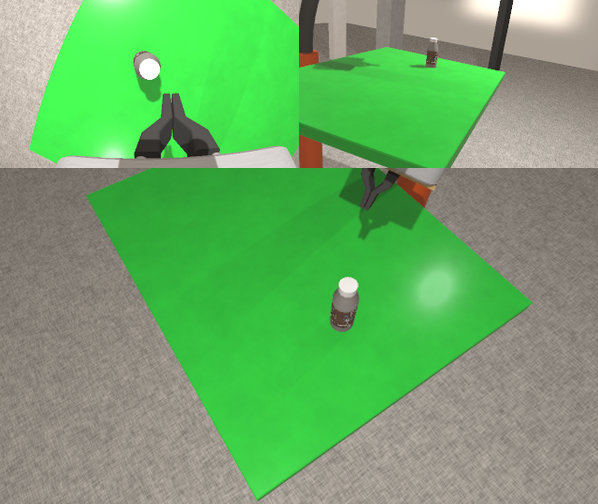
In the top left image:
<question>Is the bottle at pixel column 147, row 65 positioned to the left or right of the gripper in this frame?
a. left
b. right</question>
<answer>a.</answer>
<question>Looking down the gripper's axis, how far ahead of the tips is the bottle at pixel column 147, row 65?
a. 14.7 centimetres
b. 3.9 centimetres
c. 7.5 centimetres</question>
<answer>a.</answer>
